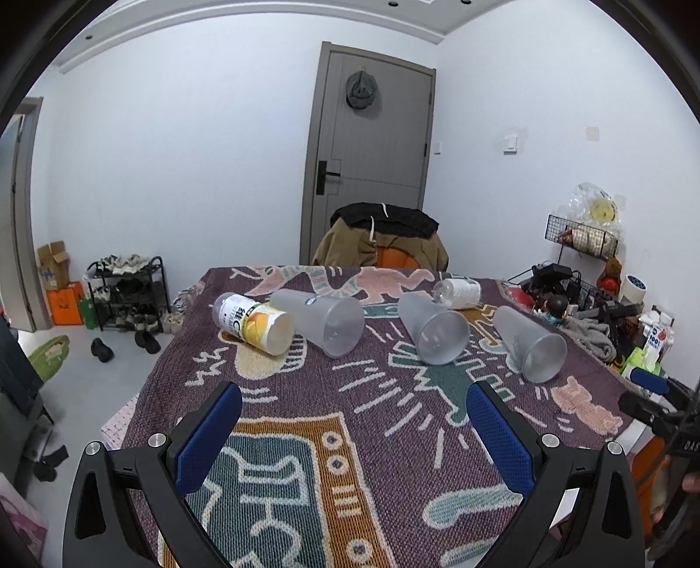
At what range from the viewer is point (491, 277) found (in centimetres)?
128.3

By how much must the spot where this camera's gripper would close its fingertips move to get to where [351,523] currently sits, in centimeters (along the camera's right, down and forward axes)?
(-0.1, 14.5, 3.6)

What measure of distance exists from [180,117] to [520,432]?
2.099 m

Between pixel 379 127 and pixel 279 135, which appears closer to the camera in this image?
pixel 279 135

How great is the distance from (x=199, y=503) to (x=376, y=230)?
47.20 inches

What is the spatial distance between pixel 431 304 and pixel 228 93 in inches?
73.65

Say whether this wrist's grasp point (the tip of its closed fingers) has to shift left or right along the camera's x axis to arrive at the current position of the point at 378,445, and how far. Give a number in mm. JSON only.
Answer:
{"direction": "right", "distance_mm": 26}

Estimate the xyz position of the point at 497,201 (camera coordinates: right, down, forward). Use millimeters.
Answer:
(753, -533, 1181)

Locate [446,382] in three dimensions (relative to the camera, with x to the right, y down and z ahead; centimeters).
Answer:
(13.0, 11.0, 34.7)

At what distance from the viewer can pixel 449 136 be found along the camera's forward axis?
1.488 metres

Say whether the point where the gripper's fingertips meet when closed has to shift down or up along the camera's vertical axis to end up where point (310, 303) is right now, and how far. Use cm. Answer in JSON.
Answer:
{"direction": "up", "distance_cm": 3.5}

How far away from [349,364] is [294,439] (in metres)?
0.150

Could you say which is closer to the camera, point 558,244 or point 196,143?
point 558,244

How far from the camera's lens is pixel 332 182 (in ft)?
5.573

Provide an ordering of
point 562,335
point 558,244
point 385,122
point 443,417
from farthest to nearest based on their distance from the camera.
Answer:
point 385,122
point 558,244
point 562,335
point 443,417

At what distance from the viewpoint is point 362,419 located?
11.02 inches

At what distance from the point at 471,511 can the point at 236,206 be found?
6.191ft

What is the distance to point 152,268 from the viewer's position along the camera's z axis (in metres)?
1.445

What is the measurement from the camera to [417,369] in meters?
0.372

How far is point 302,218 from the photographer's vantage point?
1.755 m

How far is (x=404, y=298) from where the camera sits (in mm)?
499

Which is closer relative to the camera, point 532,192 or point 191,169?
point 532,192

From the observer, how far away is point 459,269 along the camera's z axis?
1.545 meters

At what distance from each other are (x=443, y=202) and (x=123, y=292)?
7.575 ft

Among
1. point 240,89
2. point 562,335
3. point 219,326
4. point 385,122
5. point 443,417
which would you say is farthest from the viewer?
point 385,122

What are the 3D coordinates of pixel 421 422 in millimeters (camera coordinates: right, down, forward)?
(78, 136, 279)

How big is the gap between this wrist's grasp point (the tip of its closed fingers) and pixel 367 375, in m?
0.230
